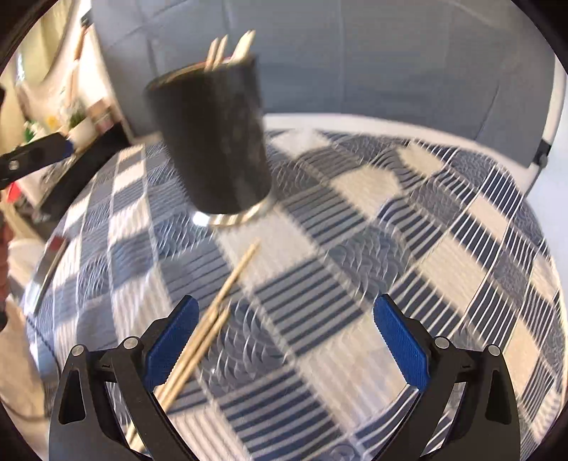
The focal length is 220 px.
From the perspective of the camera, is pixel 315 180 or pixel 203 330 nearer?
pixel 203 330

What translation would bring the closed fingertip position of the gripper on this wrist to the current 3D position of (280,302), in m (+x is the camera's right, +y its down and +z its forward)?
(-0.004, 0.018, 0.045)

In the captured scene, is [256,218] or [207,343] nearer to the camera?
[207,343]

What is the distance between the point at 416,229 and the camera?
0.682ft

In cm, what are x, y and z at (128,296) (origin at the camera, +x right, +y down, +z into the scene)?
(-16.4, 6.4, 18.1)

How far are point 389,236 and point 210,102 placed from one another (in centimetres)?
20.2

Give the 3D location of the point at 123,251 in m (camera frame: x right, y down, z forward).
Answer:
(-0.201, 0.019, 0.220)

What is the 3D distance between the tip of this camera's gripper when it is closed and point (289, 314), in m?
0.046

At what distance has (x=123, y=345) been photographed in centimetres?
5.9

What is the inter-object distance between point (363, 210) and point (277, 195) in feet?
0.331

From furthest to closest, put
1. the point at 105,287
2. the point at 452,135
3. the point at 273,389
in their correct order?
the point at 452,135, the point at 105,287, the point at 273,389

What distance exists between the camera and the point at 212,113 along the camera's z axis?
0.453 feet

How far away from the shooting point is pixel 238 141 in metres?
0.168

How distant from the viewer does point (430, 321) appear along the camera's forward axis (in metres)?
0.146

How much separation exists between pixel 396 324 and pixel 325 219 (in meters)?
0.155

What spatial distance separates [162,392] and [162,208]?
0.223 metres

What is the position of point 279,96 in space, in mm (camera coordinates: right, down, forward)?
(-9, -280, 372)

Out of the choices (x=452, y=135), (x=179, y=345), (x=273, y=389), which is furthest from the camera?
(x=452, y=135)

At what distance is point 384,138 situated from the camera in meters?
0.320

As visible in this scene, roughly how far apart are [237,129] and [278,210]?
0.339 ft

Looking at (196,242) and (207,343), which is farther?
(196,242)

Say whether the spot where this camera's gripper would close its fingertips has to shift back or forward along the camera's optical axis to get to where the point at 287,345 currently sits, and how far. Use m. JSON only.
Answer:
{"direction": "forward", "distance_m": 0.022}

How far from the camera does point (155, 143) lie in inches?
16.19

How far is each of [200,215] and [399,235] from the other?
214 mm

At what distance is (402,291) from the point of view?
167 millimetres

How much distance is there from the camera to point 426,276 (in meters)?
0.173

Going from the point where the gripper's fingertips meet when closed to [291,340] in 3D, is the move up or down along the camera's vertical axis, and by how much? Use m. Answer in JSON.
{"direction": "down", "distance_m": 0.043}
